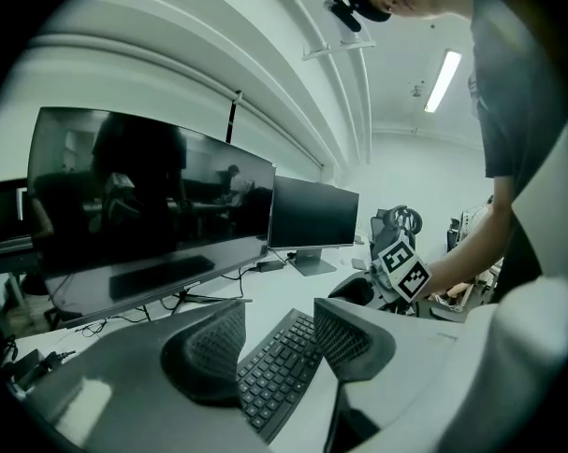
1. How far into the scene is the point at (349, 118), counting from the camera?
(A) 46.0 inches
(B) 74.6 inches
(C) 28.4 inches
(A) 46.0 inches
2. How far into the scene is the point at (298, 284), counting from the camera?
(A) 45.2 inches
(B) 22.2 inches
(B) 22.2 inches
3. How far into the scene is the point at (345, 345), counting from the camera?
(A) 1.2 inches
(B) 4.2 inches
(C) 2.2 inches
(C) 2.2 inches
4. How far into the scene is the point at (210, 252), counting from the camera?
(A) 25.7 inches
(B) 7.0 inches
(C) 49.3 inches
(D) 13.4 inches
(D) 13.4 inches
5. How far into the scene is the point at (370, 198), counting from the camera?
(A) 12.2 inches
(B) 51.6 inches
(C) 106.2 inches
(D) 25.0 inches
(C) 106.2 inches
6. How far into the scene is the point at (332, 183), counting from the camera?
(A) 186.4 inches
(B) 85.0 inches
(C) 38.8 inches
(B) 85.0 inches
